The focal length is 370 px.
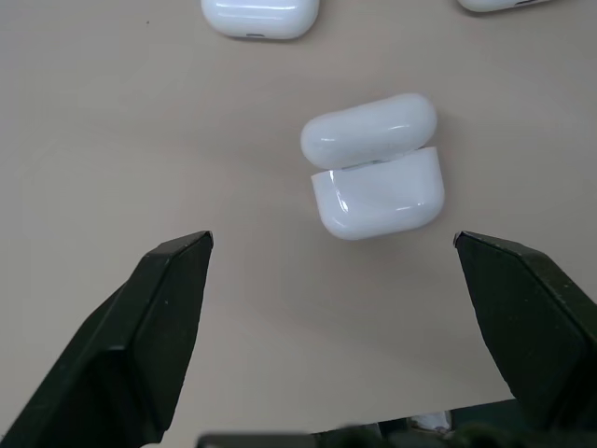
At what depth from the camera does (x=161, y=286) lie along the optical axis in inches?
2.64

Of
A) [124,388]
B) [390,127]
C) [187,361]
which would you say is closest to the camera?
[124,388]

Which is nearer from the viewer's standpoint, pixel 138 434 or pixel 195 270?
pixel 138 434

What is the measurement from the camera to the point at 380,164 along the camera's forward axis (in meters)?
0.138

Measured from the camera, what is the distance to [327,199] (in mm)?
143

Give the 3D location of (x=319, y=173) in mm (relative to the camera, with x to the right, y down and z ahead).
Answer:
(9, -23, 157)

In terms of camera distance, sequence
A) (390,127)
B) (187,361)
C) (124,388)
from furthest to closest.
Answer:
(390,127) → (187,361) → (124,388)

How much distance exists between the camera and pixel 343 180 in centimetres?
14.1

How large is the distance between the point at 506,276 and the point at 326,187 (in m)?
0.078

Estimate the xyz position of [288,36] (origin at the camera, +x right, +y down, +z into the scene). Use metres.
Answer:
(-0.003, -0.079, 0.152)

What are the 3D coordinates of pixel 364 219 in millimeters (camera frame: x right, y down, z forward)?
(25, -2, 140)

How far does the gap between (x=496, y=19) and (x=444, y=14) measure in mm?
21

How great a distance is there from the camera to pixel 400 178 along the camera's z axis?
0.136m

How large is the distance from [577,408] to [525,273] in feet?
0.079

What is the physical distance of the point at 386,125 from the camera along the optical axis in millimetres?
127

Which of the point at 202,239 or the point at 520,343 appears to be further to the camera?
the point at 202,239

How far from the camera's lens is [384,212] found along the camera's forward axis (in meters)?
0.138

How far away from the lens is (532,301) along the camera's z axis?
0.070 m

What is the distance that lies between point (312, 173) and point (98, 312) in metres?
0.109

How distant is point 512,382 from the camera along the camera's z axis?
0.243 ft

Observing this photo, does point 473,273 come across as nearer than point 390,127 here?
Yes
